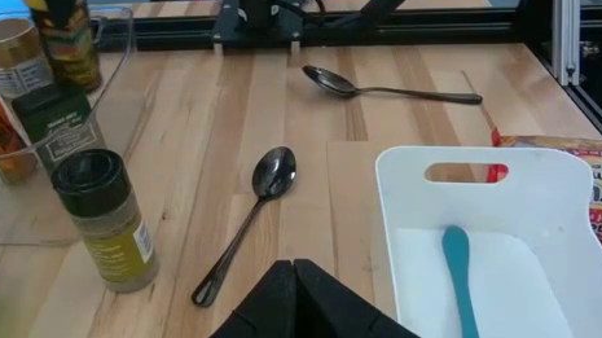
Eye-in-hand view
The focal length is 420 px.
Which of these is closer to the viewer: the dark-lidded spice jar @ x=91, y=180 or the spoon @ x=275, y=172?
Should be the dark-lidded spice jar.
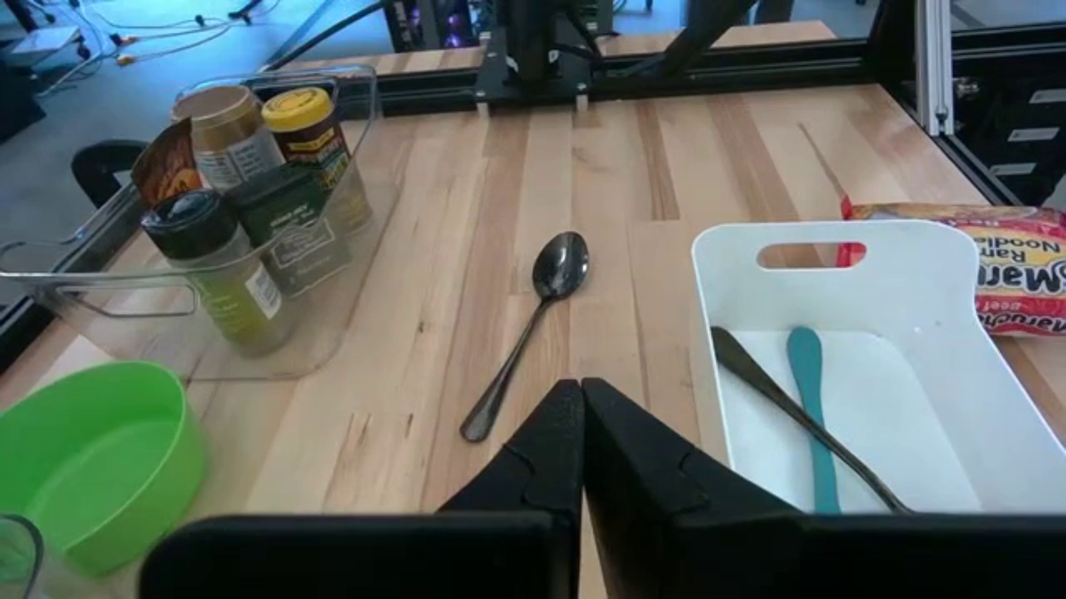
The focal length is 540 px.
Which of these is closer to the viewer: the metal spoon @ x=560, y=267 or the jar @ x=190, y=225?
Should be the jar.
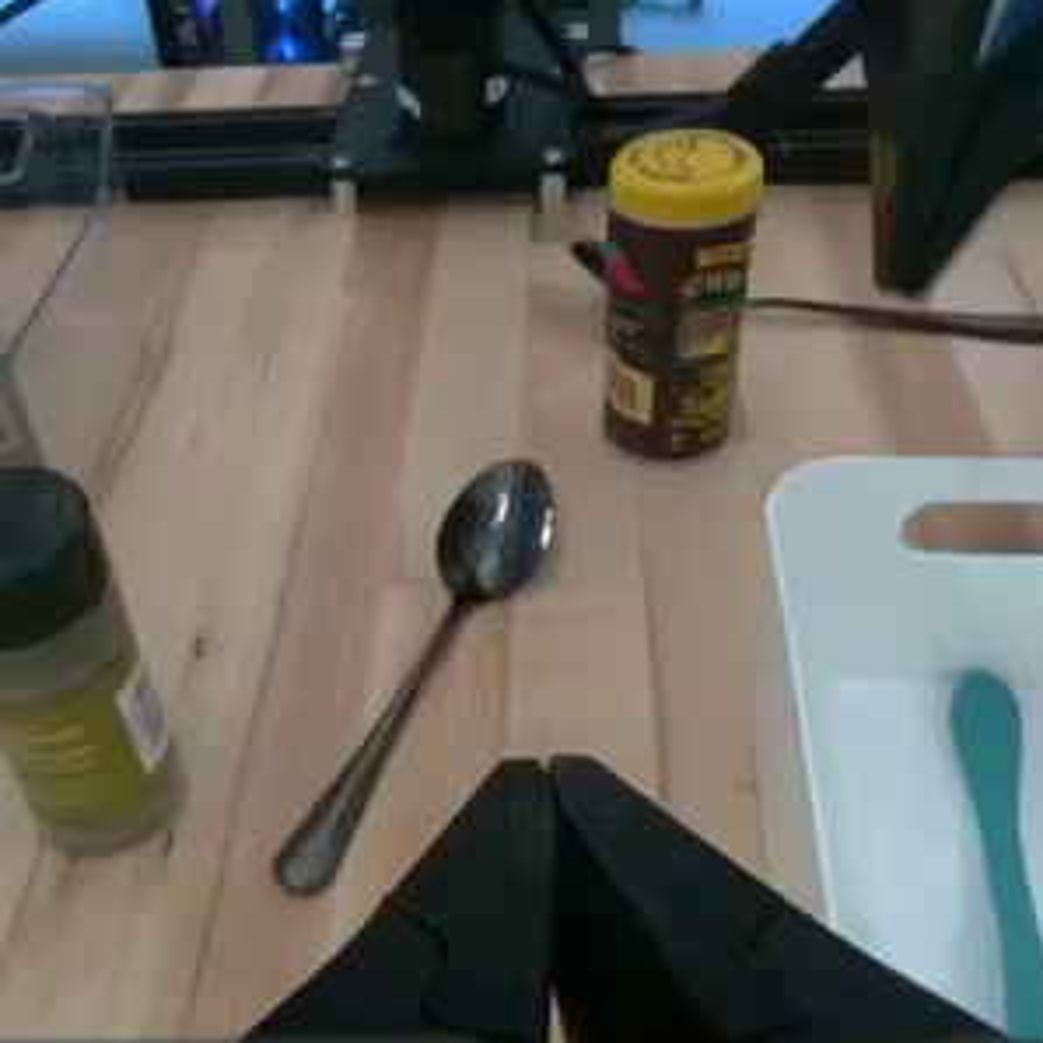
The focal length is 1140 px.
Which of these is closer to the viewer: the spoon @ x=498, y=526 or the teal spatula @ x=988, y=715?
Should be the teal spatula.
